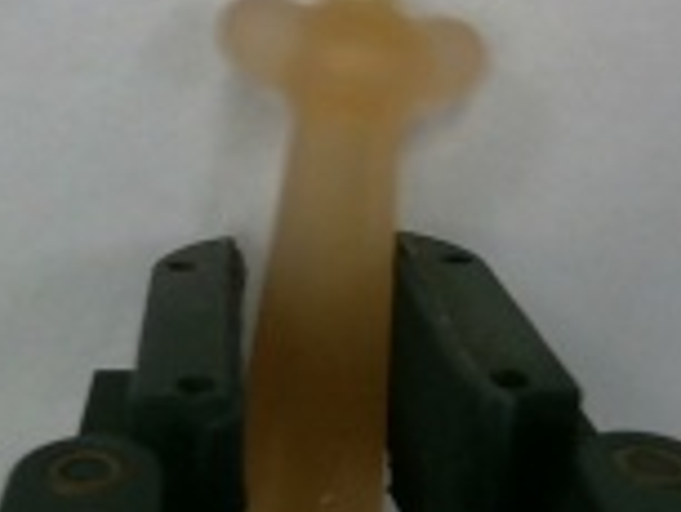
Measured from the camera, pixel (594, 211) sits behind pixel (336, 442) by twenty-one millimetres.
The actual distance between pixel (86, 371) and pixel (336, 304) is close to thirty-six millimetres.
Of pixel (349, 247) and pixel (500, 207), the more distant from the viewpoint is pixel (500, 207).
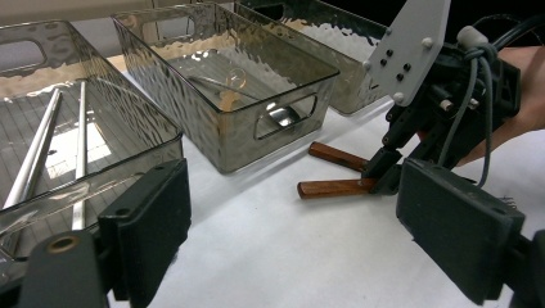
Measured from the camera, pixel (188, 58) sits behind pixel (330, 91) by one hundred thirty-five millimetres.
The actual distance between pixel (508, 148) and pixel (436, 244) is close to three hundred ninety-eight millimetres.
Of pixel (508, 148) and pixel (361, 235), the more distant from the viewpoint is pixel (508, 148).
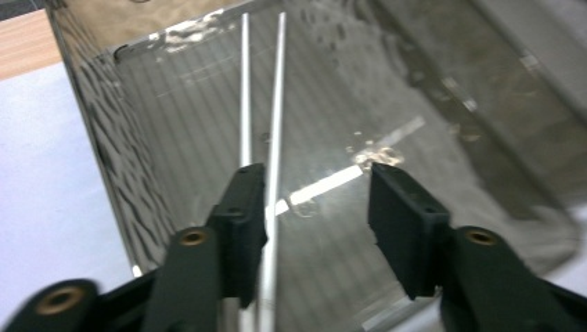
Measured from the camera, pixel (357, 183) sits behind pixel (514, 259) by one hundred thirty-five millimetres.
The actual distance between pixel (198, 57) and pixel (396, 291) is close to two hundred fifteen millimetres.
Of pixel (396, 291) and pixel (188, 238), the more distant from the viewpoint is pixel (396, 291).
